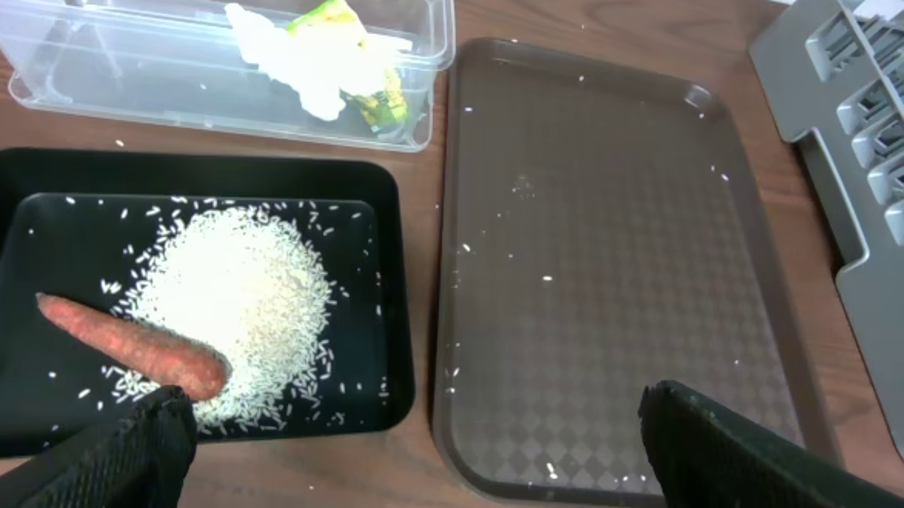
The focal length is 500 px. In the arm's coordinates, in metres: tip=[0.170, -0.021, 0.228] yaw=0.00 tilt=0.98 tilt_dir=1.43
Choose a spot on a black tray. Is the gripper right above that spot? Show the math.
Black tray: pixel (26, 245)
Spot straight below the gripper: (329, 478)
Error right in the picture ≈ -0.213 m
Error up in the picture ≈ 0.135 m
Picture right, in the arm's axes = (cos(yaw), sin(yaw)) = (cos(0.00), sin(0.00)) = (1.000, 0.000)
Picture up, in the arm's axes = (-sin(yaw), cos(yaw)) = (0.000, 1.000)
Move = error right · picture right + error up · picture up = -0.213 · (1.000, 0.000) + 0.135 · (0.000, 1.000) = (-0.213, 0.135) m
Target = tip + move = (0.170, -0.021) + (-0.213, 0.135) = (-0.043, 0.114) m
Distance to move = √((-0.213)² + 0.135²) = 0.252 m
Lined up (within 0.02 m)? 0.252 ≥ 0.02, so no
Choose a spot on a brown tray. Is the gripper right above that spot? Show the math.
Brown tray: pixel (601, 188)
Spot straight below the gripper: (329, 478)
Error right in the picture ≈ 0.219 m
Error up in the picture ≈ 0.238 m
Picture right, in the arm's axes = (cos(yaw), sin(yaw)) = (cos(0.00), sin(0.00)) = (1.000, 0.000)
Picture up, in the arm's axes = (-sin(yaw), cos(yaw)) = (0.000, 1.000)
Move = error right · picture right + error up · picture up = 0.219 · (1.000, 0.000) + 0.238 · (0.000, 1.000) = (0.219, 0.238) m
Target = tip + move = (0.170, -0.021) + (0.219, 0.238) = (0.389, 0.217) m
Distance to move = √(0.219² + 0.238²) = 0.323 m
Lined up (within 0.02 m)? 0.323 ≥ 0.02, so no
